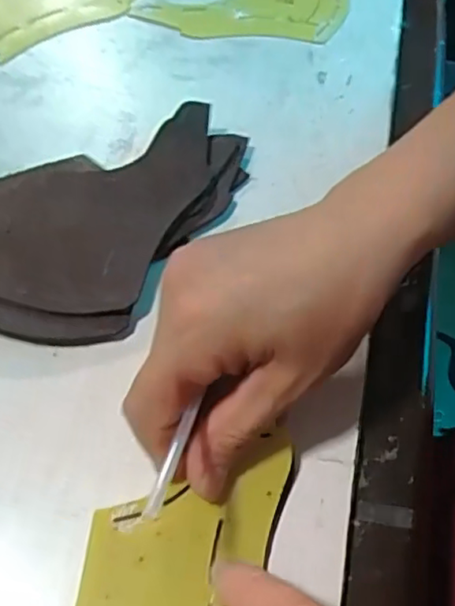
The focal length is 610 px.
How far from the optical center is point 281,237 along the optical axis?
0.23 meters

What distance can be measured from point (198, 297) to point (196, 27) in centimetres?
28.1

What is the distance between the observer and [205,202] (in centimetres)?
32.3

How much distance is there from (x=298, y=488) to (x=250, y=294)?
92mm

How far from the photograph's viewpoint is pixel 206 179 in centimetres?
32.9

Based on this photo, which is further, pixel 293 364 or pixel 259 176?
pixel 259 176

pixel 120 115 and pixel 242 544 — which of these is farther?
pixel 120 115

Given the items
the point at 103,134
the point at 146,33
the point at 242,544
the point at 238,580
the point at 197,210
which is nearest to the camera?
the point at 238,580

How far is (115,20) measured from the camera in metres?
0.42

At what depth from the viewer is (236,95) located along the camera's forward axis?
1.246 feet

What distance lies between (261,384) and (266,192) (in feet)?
0.49

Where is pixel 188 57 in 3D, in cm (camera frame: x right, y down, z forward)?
(-2.5, -16.0, 40.6)

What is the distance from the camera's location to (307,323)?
0.21 metres

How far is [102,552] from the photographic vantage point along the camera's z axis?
0.744 feet

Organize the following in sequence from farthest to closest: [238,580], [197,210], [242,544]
[197,210]
[242,544]
[238,580]

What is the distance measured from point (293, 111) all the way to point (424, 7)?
17.1cm

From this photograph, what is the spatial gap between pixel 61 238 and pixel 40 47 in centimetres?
17.1

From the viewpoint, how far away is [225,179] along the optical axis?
33.4 centimetres

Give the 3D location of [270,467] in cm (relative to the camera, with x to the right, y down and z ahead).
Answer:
(1.8, 6.8, 24.5)

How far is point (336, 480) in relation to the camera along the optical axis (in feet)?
0.83

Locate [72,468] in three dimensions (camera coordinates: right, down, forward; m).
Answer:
(-0.067, 0.072, 0.260)
